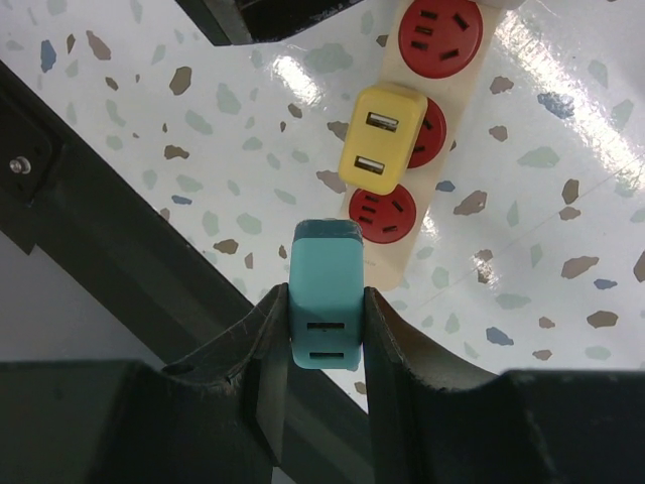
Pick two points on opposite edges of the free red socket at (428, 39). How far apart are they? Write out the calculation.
Real size ≈ 3.6 cm
Edge pixels: (399, 39), (481, 39)
Size in the image = 481 − 399 = 82 px
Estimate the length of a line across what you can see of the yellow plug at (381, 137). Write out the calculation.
Real size ≈ 2.6 cm
Edge pixels: (350, 127), (412, 147)
Size in the image = √((412 − 350)² + (147 − 127)²) = 65 px
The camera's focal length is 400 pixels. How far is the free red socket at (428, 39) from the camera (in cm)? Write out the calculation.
Distance from the camera = focal length × real size / size in the image = 400 × 3.6 / 82 = 17.6 cm
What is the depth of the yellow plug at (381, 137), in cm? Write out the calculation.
Distance from the camera = focal length × real size / size in the image = 400 × 2.6 / 65 = 16.0 cm
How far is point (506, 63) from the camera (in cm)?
20.1
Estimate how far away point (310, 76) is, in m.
0.228
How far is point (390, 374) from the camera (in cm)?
7.1
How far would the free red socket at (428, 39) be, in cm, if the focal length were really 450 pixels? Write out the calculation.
Distance from the camera = focal length × real size / size in the image = 450 × 3.6 / 82 = 19.8 cm
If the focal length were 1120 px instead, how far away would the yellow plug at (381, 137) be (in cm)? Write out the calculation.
Distance from the camera = focal length × real size / size in the image = 1120 × 2.6 / 65 = 44.8 cm
